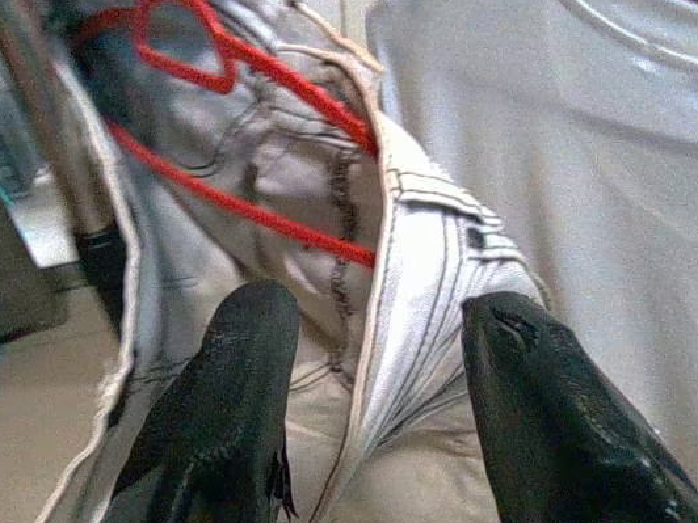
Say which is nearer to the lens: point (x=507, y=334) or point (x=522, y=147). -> point (x=507, y=334)
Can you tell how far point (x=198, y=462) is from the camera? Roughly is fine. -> ~6cm
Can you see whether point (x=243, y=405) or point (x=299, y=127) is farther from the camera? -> point (x=299, y=127)
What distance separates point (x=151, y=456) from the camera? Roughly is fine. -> ~6cm
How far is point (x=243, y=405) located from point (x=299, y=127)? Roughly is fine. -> ~21cm
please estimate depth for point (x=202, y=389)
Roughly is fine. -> ~7cm
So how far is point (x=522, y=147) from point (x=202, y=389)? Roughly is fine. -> ~33cm
